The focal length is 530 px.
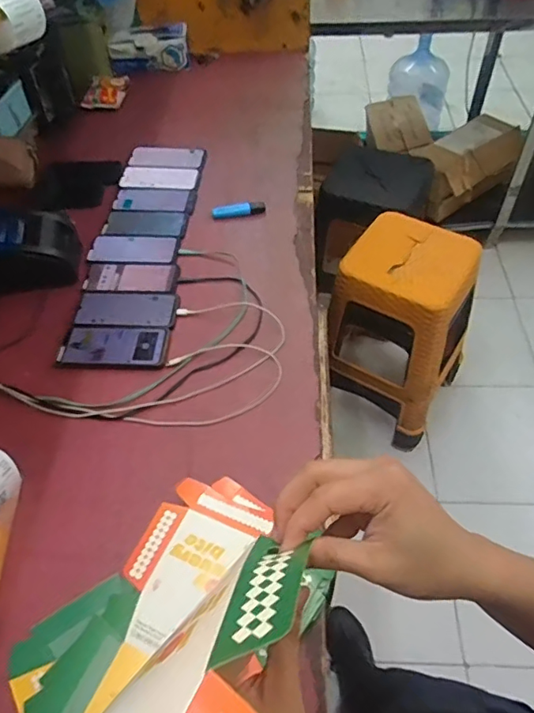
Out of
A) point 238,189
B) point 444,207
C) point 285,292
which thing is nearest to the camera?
point 285,292

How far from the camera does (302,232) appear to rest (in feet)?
3.33

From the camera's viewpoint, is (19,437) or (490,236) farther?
(490,236)

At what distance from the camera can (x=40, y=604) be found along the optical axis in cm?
62.1

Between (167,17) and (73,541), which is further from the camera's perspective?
(167,17)

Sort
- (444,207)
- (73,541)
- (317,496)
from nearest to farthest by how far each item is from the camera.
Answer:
(317,496) < (73,541) < (444,207)

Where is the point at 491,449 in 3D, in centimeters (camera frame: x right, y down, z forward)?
(70.7, 29.2, 165.9)

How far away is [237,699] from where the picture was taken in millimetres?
194

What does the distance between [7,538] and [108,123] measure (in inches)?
42.71

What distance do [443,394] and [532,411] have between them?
0.28 m

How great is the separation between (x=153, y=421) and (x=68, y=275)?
0.36 metres

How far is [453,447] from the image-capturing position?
5.522ft

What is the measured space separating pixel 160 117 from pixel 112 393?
2.966 ft

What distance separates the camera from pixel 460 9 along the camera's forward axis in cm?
174.7

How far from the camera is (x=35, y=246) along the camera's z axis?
2.939 ft

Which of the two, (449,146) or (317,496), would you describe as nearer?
(317,496)

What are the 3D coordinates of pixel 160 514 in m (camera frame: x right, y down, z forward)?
(-0.130, 0.193, 0.646)

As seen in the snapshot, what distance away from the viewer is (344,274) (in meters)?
1.28

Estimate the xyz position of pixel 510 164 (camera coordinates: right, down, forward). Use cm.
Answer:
(93.7, -73.9, 202.8)

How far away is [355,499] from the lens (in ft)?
0.92

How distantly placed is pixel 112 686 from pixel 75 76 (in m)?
1.33

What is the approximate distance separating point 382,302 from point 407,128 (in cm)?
113.9

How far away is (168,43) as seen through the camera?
142.2 cm
